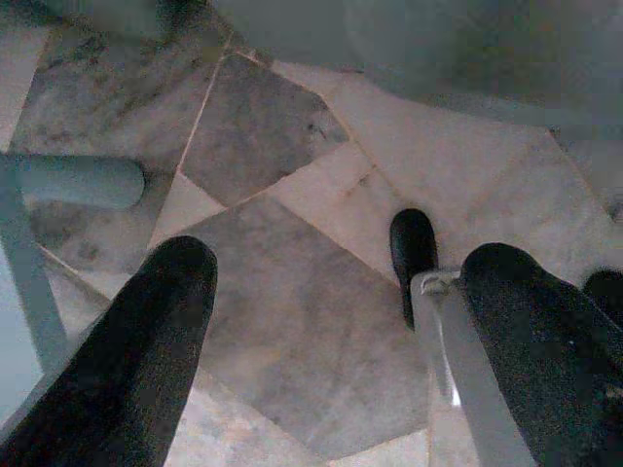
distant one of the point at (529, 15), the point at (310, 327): The point at (310, 327).
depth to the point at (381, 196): 624 millimetres.
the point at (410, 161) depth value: 617 millimetres.
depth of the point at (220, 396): 661 millimetres.
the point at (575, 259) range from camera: 597 millimetres.
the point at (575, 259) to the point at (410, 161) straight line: 294 millimetres.
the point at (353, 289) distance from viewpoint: 632 millimetres.
